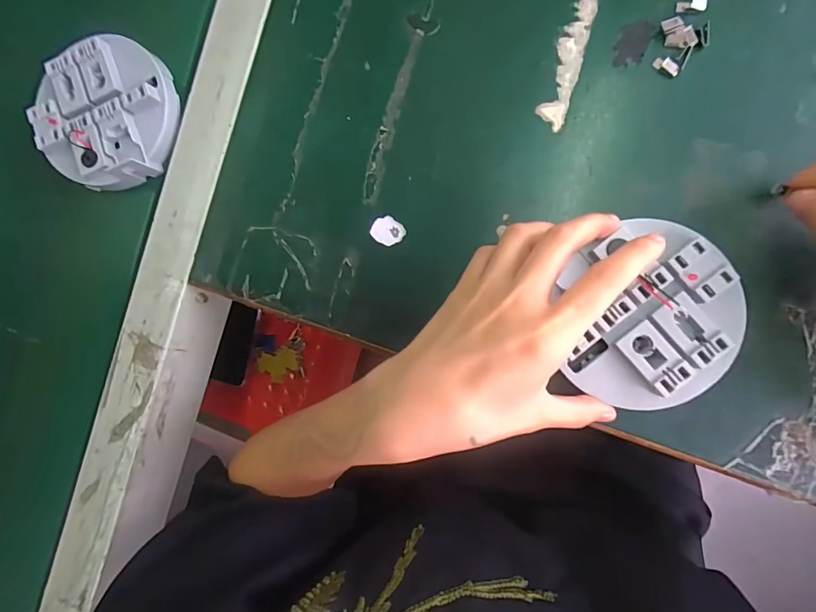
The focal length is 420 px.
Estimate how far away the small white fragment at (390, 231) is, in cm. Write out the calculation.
Edges: (373, 220), (401, 241)
Actual size ~ 2.2 cm
Apparent size = sqrt((401 - 373)**2 + (241 - 220)**2) = 35 px
Depth = focal length * actual size / apparent size = 420 * 2.2 / 35 = 26.4 cm
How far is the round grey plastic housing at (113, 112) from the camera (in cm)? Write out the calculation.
Edges: (103, 34), (103, 190)
Actual size ~ 10.9 cm
Apparent size = 190 - 34 = 156 px
Depth = focal length * actual size / apparent size = 420 * 10.9 / 156 = 29.3 cm
